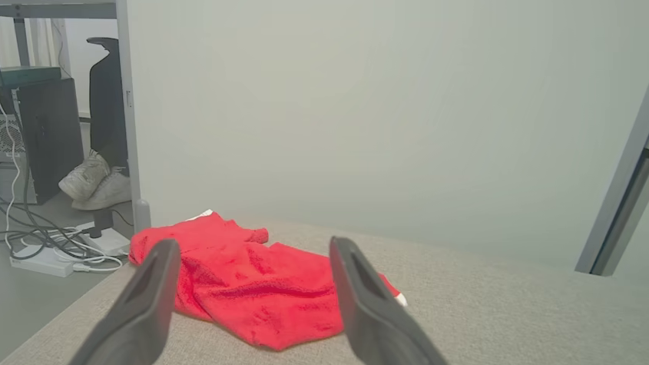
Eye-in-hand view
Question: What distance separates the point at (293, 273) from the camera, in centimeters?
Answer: It's about 32.9 cm away.

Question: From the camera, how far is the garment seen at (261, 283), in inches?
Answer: It's about 12.5 in away.

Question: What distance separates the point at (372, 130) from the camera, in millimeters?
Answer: Its depth is about 759 mm.

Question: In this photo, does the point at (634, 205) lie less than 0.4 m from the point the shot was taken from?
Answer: no

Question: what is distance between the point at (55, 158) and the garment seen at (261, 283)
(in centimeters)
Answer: Around 140.9 cm.

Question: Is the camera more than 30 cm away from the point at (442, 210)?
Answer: yes

